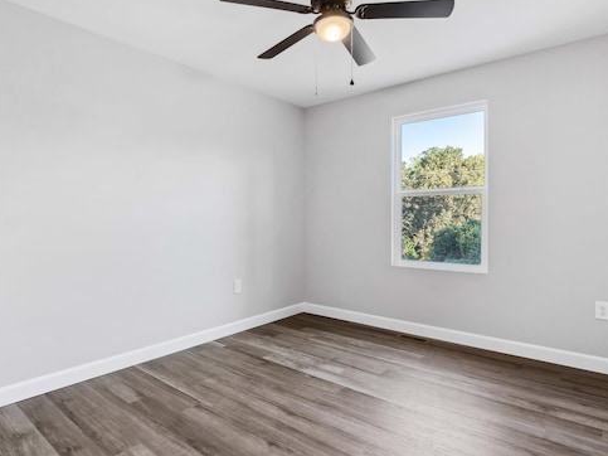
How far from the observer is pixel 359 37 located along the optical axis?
2188mm

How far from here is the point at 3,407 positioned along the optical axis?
2209mm

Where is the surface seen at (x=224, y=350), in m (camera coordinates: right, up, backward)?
(-0.68, -1.05, -3.19)

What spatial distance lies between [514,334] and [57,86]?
3903mm

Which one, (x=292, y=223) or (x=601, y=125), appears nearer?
(x=601, y=125)

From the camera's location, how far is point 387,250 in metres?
3.84

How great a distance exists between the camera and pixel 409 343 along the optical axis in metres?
3.40

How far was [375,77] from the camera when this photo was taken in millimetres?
3470

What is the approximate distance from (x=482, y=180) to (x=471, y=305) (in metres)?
1.09

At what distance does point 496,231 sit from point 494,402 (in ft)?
4.65

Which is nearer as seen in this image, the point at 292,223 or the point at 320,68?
the point at 320,68

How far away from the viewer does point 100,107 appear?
2671 mm

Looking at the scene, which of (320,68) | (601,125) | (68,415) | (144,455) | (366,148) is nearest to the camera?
(144,455)

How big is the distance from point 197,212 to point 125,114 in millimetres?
994

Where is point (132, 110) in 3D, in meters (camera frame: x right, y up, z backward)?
(-1.34, 0.92, -2.86)

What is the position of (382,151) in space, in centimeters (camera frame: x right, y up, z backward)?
(80, 79, -386)

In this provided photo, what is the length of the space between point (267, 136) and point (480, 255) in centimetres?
241

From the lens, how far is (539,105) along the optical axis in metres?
2.95

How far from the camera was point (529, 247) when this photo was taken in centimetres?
303

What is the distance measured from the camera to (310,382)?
8.53 ft

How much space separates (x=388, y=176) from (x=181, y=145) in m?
2.03

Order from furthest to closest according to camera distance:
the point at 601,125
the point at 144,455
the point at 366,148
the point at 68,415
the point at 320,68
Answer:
the point at 366,148 > the point at 320,68 > the point at 601,125 > the point at 68,415 > the point at 144,455

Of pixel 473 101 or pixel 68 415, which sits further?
pixel 473 101
